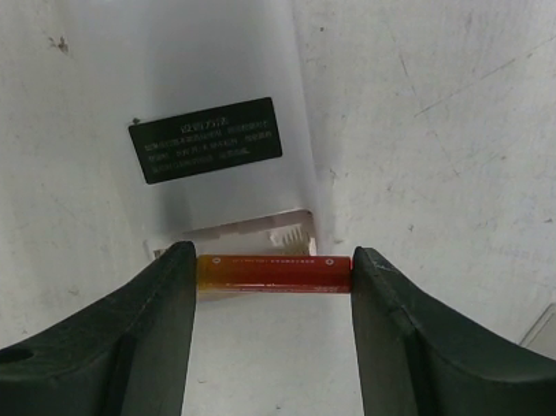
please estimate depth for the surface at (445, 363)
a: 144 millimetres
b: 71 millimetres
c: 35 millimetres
b: 71 millimetres
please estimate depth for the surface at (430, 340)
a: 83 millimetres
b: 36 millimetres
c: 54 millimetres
a: 83 millimetres
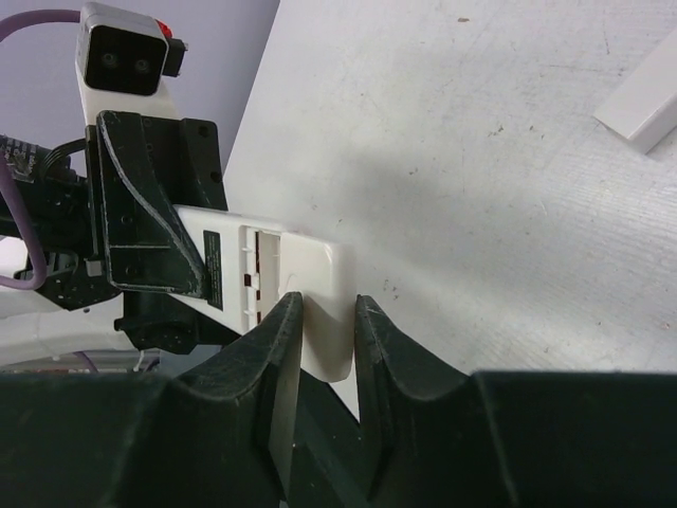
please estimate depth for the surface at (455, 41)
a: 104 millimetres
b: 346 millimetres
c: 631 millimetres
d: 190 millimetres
b: 346 millimetres
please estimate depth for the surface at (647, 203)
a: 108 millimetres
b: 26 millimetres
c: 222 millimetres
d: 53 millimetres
c: 222 millimetres
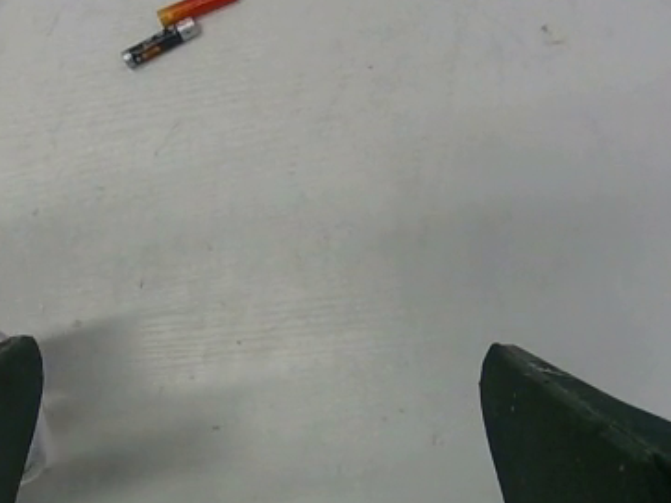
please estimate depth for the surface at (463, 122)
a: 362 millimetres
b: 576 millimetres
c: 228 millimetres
a: 362 millimetres
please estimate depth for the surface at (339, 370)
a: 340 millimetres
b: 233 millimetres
a: 340 millimetres
